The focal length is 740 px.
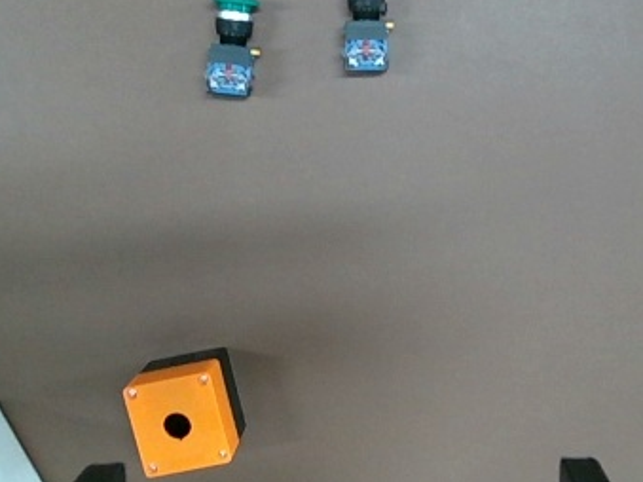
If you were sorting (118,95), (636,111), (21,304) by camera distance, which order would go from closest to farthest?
(636,111) < (118,95) < (21,304)

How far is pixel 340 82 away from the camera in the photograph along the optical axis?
0.605 meters

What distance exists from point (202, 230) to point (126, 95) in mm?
128

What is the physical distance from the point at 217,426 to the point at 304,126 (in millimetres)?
254

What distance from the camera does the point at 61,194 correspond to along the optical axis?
646 millimetres

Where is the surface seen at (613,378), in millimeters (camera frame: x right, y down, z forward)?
(258, 122, 632)

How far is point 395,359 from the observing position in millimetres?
648

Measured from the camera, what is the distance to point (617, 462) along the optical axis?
25.49 inches

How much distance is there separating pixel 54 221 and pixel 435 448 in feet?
1.273

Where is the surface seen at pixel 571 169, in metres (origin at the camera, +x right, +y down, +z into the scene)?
(0.211, -0.060, 0.600)

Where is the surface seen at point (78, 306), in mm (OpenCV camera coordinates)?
(-210, 56, 664)

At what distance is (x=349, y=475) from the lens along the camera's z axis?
673mm

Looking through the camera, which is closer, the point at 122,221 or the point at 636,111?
the point at 636,111

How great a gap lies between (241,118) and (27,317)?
259 millimetres

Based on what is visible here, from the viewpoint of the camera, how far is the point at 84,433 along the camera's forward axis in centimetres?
68.7

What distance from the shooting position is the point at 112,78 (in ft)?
2.040

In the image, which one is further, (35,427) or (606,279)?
(35,427)

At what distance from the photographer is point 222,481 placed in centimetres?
68.5

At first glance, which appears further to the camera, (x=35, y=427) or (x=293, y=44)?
(x=35, y=427)

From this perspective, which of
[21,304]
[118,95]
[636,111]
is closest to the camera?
[636,111]

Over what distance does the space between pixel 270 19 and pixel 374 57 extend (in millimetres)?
95

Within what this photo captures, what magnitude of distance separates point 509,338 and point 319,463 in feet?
0.672

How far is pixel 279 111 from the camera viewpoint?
0.614 metres
